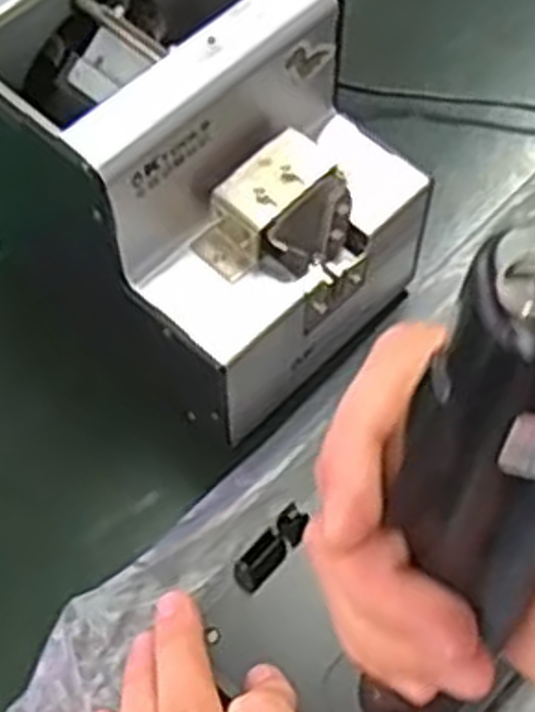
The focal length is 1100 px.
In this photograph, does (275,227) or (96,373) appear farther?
(96,373)

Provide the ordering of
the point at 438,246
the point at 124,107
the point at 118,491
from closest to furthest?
1. the point at 124,107
2. the point at 118,491
3. the point at 438,246

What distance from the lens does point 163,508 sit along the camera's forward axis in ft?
1.586

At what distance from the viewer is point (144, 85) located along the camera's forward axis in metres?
0.403

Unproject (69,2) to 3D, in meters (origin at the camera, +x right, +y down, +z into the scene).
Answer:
(-0.078, -0.139, 0.442)

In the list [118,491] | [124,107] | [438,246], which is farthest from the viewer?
[438,246]

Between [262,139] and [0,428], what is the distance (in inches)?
6.88

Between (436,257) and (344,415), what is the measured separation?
30.4cm

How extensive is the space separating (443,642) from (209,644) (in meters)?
0.189

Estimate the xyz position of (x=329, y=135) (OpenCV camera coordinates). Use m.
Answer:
(0.026, -0.093, 0.474)

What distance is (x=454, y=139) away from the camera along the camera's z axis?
1.878 ft

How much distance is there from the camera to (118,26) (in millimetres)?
440

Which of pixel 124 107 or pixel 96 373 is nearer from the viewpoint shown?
pixel 124 107

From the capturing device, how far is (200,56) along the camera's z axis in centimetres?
40.6

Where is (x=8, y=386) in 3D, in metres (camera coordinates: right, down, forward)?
(-0.119, 0.014, 0.507)

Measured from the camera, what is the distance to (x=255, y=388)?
47.1 centimetres

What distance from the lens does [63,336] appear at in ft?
1.702

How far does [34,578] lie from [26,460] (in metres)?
0.056

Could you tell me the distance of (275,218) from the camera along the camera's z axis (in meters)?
0.428

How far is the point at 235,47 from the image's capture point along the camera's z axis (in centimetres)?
40.9

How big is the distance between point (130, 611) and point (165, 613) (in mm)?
18
